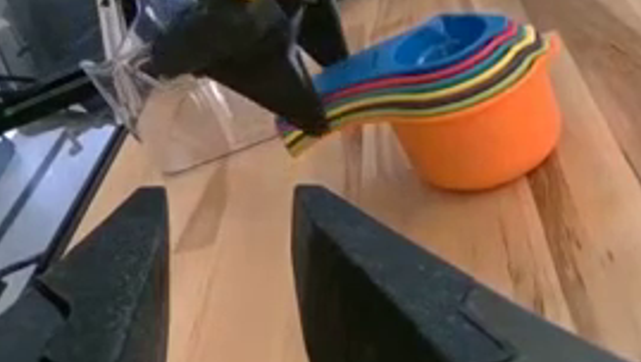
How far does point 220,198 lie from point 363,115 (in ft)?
0.497

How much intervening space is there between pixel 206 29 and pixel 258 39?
0.077ft

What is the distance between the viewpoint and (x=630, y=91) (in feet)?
1.466

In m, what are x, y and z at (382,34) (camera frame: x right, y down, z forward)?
(0.048, -0.120, 0.645)

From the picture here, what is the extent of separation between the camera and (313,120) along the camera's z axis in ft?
1.327

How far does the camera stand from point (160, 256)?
88 millimetres

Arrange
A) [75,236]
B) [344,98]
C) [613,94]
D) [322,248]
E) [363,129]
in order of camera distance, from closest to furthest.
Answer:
[322,248], [344,98], [613,94], [363,129], [75,236]

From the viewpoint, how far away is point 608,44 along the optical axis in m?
0.492

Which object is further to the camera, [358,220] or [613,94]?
[613,94]

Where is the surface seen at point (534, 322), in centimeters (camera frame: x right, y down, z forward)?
(1.8, 1.2, 7.5)

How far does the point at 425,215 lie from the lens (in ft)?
1.398

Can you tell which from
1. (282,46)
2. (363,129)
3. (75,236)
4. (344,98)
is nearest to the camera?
(282,46)

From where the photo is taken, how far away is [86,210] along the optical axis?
600 mm

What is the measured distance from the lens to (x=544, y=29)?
1.778ft

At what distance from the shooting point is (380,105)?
40.5 cm

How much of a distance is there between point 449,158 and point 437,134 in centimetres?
1.5

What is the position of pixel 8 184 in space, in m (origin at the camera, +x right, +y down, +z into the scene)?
(-1.361, 0.027, 3.234)

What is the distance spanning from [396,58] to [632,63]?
145 mm

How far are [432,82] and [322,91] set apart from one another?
6.1 cm

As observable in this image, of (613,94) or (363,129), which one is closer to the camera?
(613,94)

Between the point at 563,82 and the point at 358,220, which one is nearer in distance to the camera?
the point at 358,220

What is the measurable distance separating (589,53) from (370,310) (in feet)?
1.472

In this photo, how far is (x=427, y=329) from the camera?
7.1 centimetres
